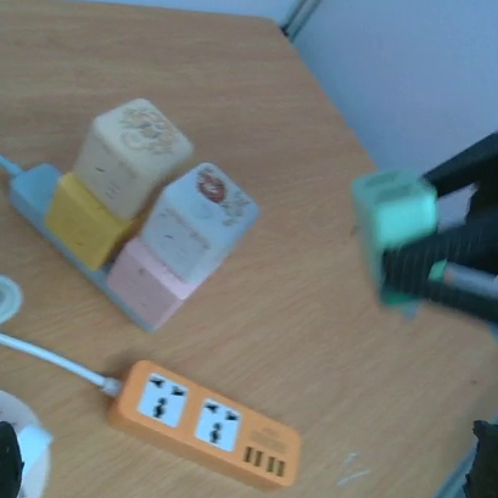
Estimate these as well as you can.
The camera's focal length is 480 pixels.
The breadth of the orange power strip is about 5.3 centimeters.
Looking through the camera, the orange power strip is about 36.5 centimeters away.
